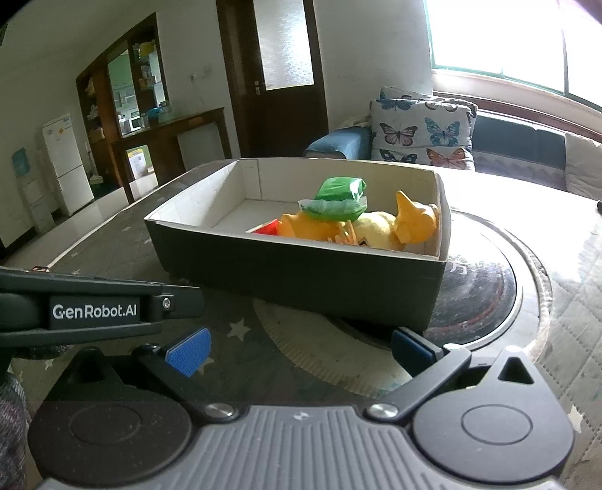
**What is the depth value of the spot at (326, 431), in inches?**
2.0 in

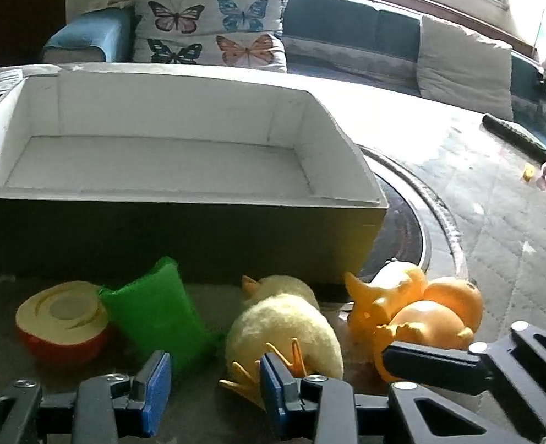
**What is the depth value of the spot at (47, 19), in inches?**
68.8 in

